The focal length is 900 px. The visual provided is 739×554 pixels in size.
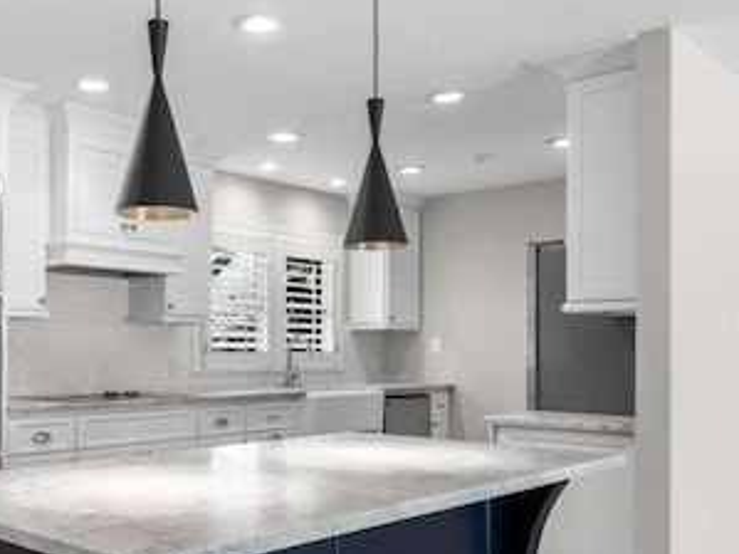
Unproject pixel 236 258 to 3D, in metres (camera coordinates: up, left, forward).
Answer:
(0.12, 0.90, 6.06)

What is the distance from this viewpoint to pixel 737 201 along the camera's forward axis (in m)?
4.23

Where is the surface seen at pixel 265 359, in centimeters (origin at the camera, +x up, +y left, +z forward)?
(-57, 72, 620)

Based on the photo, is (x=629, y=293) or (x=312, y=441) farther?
(x=629, y=293)

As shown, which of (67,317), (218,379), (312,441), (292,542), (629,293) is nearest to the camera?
(292,542)

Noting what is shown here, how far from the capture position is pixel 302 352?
6499 millimetres

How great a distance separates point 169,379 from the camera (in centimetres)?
549

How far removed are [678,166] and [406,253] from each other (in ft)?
12.1

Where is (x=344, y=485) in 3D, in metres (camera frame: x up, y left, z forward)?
(-0.47, 0.06, 2.04)

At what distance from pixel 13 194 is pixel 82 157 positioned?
0.41m

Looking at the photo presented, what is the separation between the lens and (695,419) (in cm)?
370

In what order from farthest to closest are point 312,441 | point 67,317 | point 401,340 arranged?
point 401,340, point 67,317, point 312,441

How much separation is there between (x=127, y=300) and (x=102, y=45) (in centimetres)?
203

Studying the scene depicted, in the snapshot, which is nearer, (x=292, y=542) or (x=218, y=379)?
(x=292, y=542)

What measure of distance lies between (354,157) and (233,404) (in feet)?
5.73

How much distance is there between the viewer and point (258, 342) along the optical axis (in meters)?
6.17

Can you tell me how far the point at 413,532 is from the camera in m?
2.37

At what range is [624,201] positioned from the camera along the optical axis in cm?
377

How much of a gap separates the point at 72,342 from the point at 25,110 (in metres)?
1.32

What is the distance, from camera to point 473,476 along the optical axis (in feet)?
7.27

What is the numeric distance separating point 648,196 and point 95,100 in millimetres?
2504

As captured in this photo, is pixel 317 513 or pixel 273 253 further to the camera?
pixel 273 253

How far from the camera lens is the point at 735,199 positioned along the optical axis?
4.20 metres
